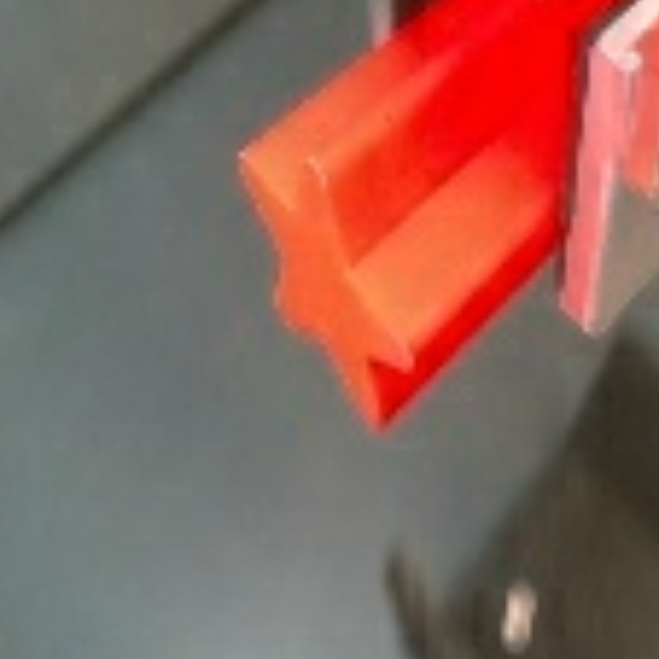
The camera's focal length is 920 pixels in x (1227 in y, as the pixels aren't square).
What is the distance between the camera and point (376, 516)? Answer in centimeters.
32.2
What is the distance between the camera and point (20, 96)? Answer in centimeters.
38.1
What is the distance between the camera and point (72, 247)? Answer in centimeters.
38.3
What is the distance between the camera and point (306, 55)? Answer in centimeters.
40.0
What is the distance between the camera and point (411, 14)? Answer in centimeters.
14.1
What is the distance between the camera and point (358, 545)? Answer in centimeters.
31.9
